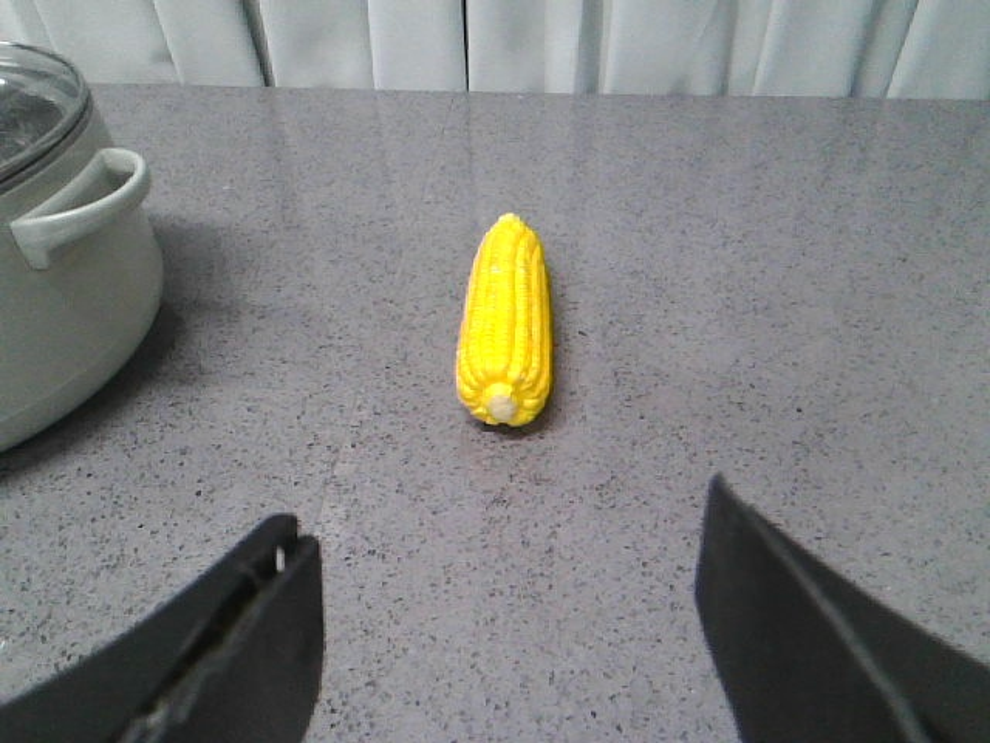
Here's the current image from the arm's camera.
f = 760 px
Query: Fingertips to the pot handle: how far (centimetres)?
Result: The gap between the jaw tips and the pot handle is about 29.9cm.
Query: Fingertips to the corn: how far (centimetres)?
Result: The gap between the jaw tips and the corn is about 26.8cm.
